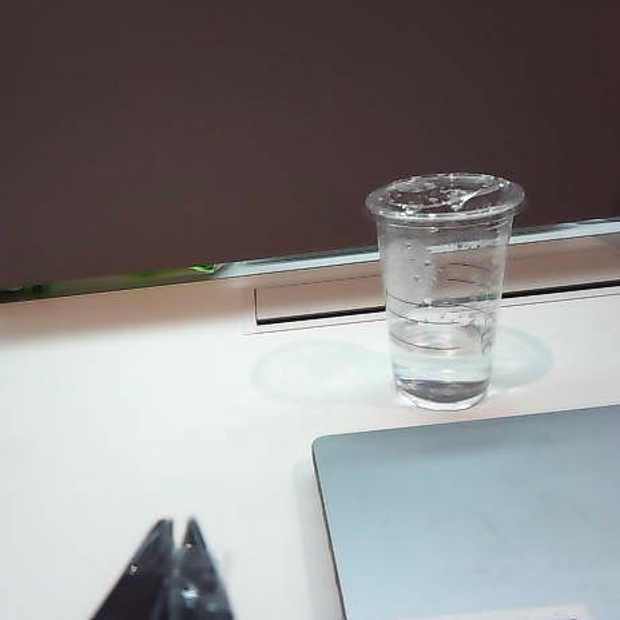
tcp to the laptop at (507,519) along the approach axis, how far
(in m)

approximately 0.145 m

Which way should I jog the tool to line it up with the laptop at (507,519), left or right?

right

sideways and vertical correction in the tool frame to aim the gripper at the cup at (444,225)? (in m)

0.128 m right, 0.054 m down

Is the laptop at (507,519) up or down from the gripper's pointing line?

down

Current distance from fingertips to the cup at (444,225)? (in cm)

approximately 30.3 cm

